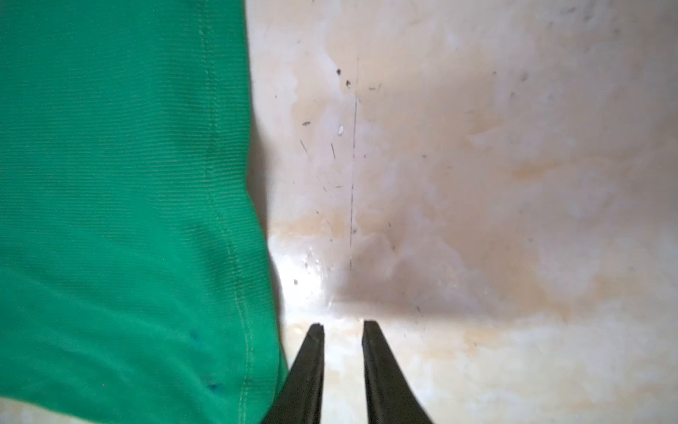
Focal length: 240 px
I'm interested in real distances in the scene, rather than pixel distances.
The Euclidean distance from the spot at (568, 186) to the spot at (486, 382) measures 9.0 cm.
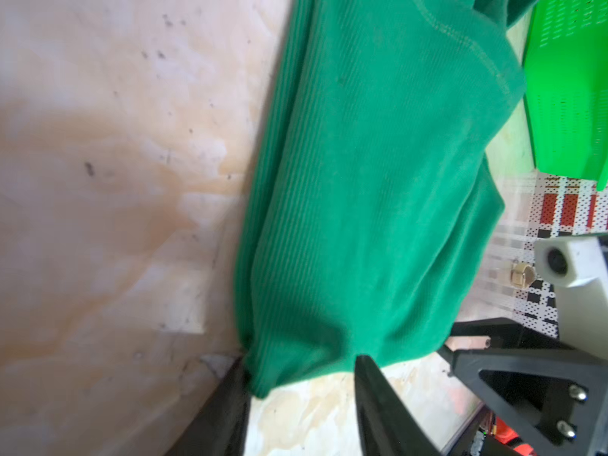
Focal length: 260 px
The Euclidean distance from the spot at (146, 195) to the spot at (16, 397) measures 5.1 cm.
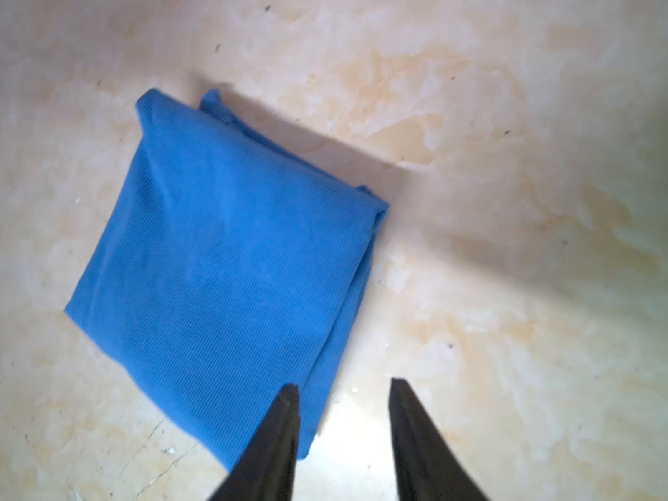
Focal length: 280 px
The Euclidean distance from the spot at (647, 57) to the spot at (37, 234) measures 47.9 cm.
